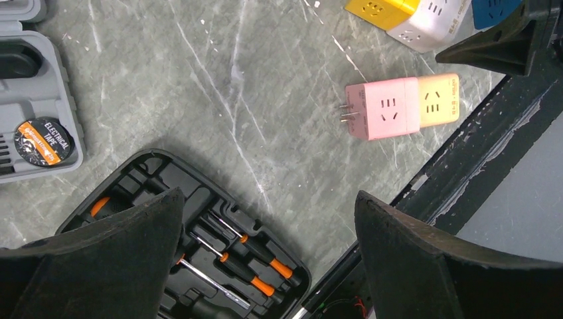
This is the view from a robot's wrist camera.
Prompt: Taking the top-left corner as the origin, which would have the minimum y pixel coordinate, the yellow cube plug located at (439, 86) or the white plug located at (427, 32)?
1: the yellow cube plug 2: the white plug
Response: 2

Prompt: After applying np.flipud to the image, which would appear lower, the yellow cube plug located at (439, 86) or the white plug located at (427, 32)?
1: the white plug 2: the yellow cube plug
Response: 1

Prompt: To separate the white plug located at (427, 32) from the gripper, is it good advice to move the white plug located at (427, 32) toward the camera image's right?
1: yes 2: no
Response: 1

